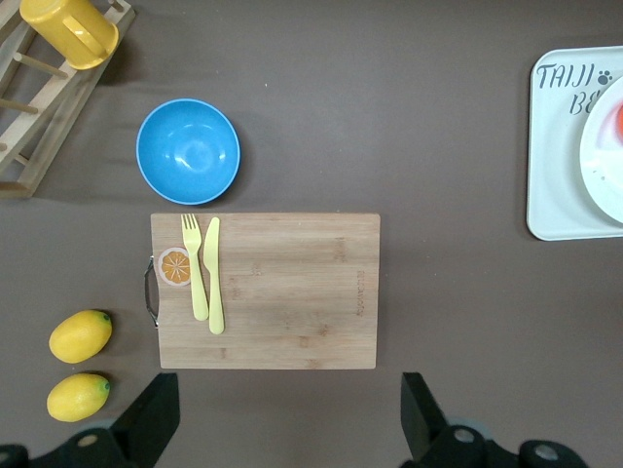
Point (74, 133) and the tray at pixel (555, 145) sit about 69 cm from each other.
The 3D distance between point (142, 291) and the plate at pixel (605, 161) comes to 71 cm.
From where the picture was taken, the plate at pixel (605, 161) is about 54 cm away.
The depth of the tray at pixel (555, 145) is 54 cm.
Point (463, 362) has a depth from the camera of 59 cm.
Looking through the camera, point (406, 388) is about 14 cm away.
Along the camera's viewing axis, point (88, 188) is 54 cm out.
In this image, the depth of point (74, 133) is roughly 53 cm.
